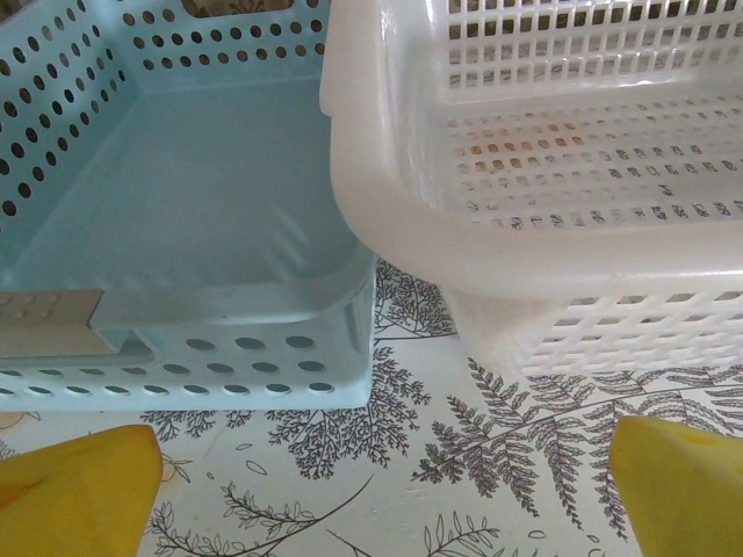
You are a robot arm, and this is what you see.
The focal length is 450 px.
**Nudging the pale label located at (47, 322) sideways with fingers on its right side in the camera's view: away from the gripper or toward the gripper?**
away from the gripper

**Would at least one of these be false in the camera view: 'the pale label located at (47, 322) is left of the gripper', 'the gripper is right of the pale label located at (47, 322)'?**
no

